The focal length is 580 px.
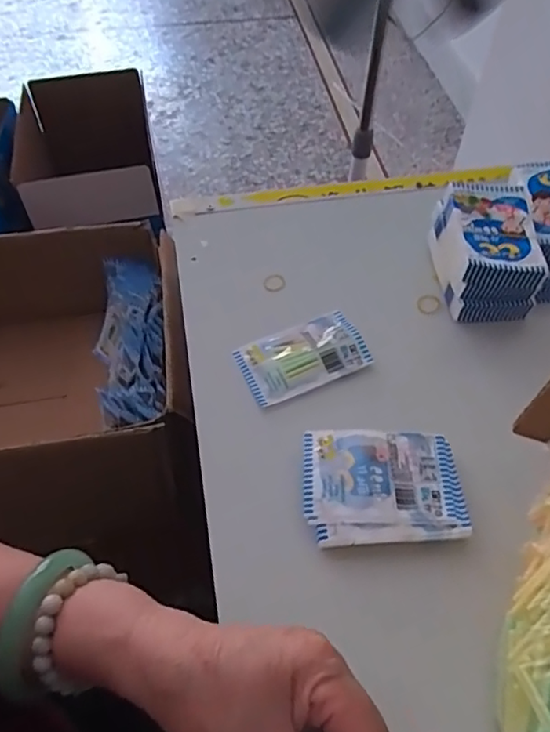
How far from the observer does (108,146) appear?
3.801 feet

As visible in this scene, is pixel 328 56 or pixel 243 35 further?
pixel 243 35

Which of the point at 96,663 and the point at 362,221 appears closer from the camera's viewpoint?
the point at 96,663

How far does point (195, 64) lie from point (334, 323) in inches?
75.42

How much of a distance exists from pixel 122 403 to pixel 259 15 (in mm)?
2189

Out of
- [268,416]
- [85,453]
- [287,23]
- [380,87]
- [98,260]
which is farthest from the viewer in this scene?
[287,23]

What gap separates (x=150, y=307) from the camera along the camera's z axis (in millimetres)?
712

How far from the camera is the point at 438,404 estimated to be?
0.487 metres

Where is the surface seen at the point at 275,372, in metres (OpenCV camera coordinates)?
(0.000, 0.005, 0.484)

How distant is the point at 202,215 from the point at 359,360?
0.792 feet

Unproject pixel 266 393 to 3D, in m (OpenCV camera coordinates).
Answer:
(-0.007, 0.022, 0.476)

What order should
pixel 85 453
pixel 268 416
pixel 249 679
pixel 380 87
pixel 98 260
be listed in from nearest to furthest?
1. pixel 249 679
2. pixel 268 416
3. pixel 85 453
4. pixel 98 260
5. pixel 380 87

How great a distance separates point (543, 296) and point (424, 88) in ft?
5.320

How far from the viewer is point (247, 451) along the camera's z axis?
45.1cm

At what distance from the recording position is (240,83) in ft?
6.603

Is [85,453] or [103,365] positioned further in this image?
[103,365]

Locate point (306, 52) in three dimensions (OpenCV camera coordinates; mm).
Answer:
(115, -1145, 2110)

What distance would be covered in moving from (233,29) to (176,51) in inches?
11.02

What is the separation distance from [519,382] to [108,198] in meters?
0.736

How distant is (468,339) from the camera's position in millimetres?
519

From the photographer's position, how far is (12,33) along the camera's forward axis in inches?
87.52

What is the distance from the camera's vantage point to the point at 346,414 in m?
0.474

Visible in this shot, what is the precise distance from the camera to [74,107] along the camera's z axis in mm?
1118
